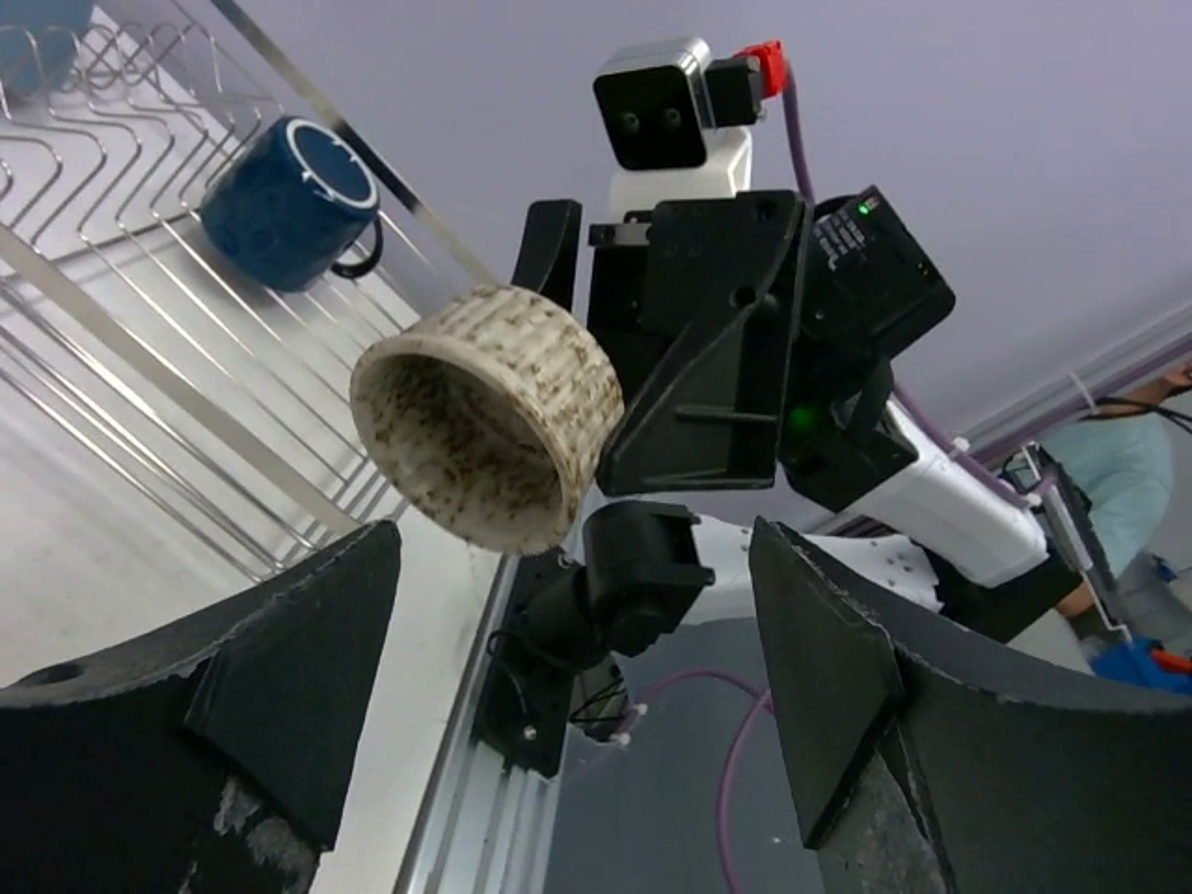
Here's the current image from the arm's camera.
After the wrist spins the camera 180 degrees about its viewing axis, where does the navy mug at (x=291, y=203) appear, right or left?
right
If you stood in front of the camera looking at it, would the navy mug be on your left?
no
